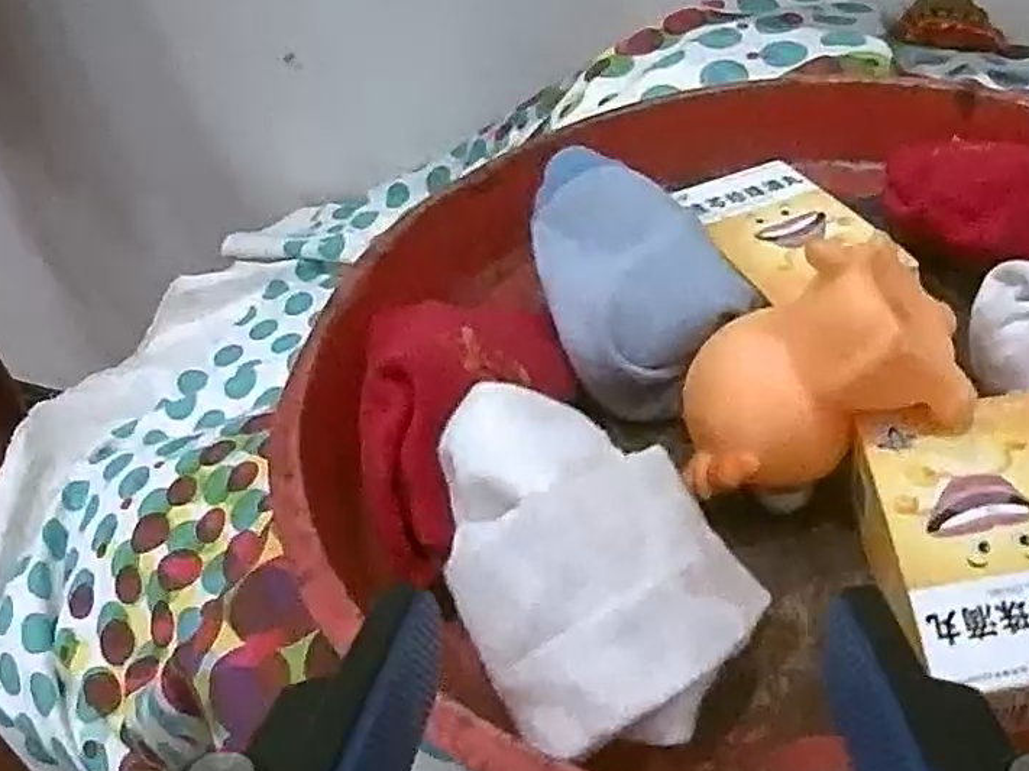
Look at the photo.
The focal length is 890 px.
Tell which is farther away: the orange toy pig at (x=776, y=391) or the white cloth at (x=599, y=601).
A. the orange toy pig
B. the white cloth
A
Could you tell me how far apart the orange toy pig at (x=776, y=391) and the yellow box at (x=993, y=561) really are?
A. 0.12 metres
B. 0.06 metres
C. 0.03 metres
B
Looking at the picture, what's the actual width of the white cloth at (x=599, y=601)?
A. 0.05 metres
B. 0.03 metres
A
